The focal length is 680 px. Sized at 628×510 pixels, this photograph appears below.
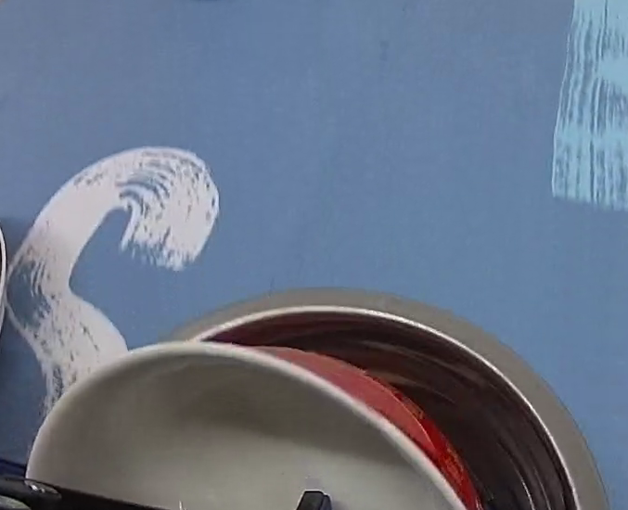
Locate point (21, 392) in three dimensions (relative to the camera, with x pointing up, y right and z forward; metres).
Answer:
(-0.051, -0.118, 0.257)

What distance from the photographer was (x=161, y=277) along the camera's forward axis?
0.912 feet

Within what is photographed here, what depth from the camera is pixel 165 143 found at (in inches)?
13.40

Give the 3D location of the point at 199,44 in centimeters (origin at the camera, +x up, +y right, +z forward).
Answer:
(12.6, -7.0, 40.1)

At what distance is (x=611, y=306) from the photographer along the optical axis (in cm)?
22.1

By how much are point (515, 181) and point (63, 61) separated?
320 millimetres

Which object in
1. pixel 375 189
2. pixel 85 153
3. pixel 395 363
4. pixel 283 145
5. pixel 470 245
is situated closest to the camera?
pixel 395 363

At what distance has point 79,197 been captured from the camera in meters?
0.328

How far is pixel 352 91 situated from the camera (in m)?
0.333

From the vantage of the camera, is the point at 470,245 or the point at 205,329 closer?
the point at 205,329

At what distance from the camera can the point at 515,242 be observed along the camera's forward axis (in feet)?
0.815

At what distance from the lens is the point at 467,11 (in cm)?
36.6

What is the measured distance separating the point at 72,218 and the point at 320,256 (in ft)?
0.433

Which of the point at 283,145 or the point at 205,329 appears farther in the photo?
the point at 283,145

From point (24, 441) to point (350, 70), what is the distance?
232 millimetres

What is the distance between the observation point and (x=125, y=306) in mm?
273

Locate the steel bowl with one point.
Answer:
(532,376)

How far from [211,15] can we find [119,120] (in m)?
0.107
